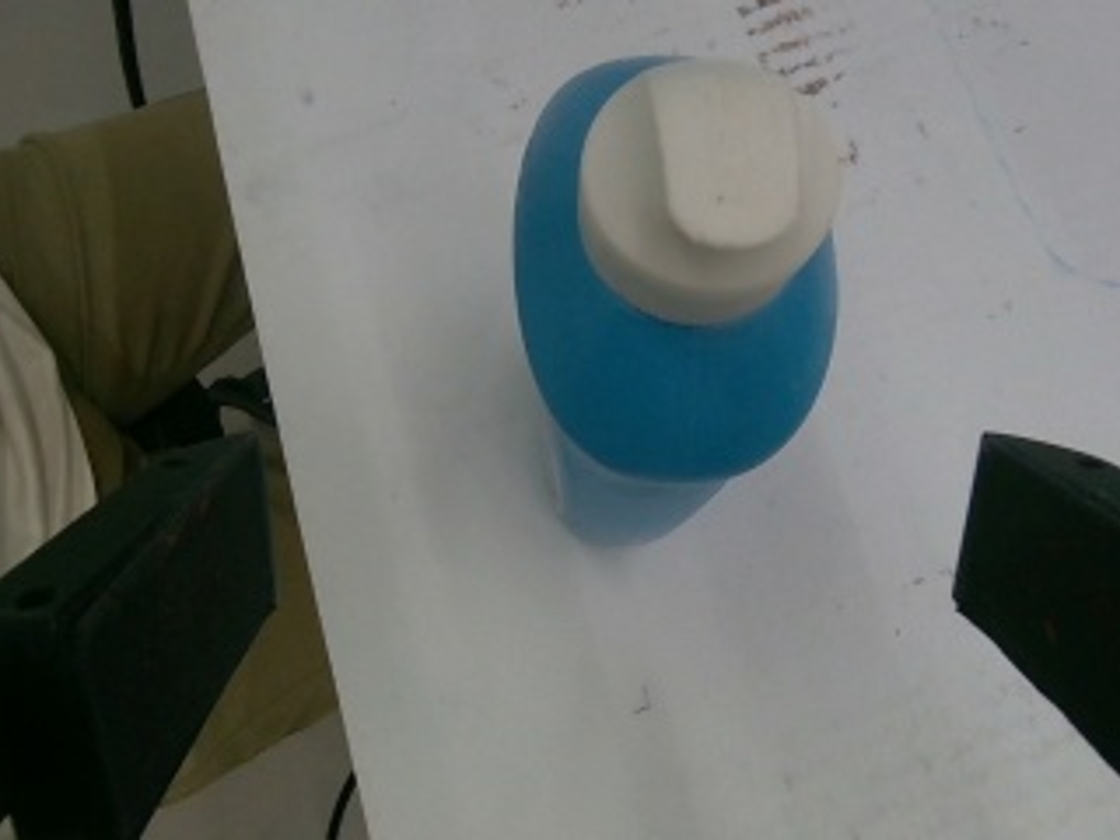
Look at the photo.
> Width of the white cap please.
I'd say 32 mm.
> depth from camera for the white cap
Depth: 88 mm.
